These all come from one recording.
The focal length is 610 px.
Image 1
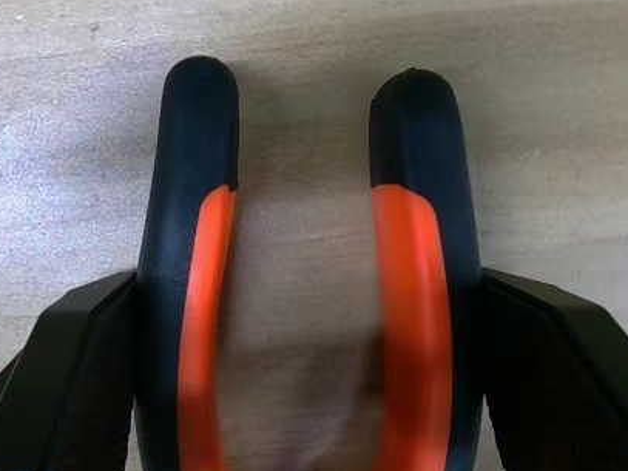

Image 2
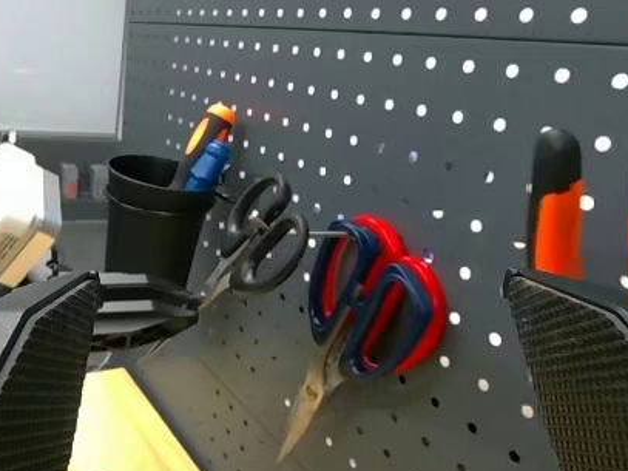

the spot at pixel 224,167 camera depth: 0.472m.
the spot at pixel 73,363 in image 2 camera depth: 0.088m.
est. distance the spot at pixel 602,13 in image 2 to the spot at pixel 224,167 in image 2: 0.296m.
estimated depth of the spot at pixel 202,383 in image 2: 0.536m.
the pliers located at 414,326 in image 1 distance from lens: 0.089m.
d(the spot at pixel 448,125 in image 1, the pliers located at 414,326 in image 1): 0.031m.
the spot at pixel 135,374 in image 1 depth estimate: 0.089m.
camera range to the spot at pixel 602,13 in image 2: 0.235m.
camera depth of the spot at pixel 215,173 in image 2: 0.422m.
